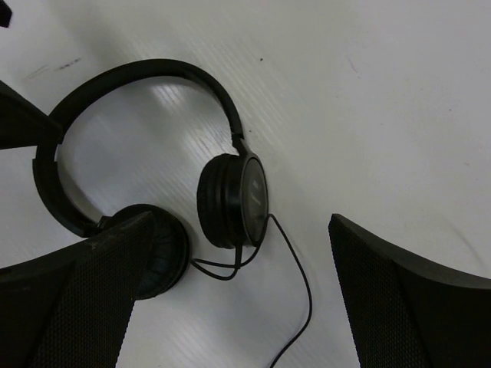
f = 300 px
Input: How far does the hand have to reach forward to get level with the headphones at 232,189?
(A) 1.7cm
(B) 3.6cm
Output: B
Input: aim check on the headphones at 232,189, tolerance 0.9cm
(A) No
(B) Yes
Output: A
